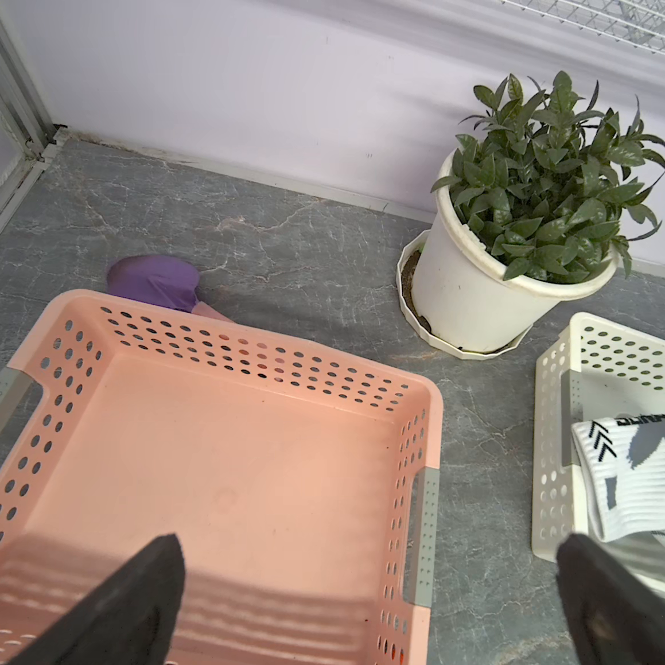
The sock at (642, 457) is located 33.1 cm from the end effector's fingertips.
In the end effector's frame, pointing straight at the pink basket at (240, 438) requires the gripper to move down.
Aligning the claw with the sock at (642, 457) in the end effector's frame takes 23.5 cm right and 14.2 cm down.
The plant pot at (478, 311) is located 29.1 cm from the end effector's fingertips.
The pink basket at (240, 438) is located 26.7 cm from the end effector's fingertips.
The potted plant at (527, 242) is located 26.9 cm from the end effector's fingertips.
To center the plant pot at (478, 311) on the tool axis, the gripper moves 10.7 cm right and 5.2 cm down.
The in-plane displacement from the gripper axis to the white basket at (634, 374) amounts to 30.1 cm right and 13.7 cm down.
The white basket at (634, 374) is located 44.8 cm from the end effector's fingertips.
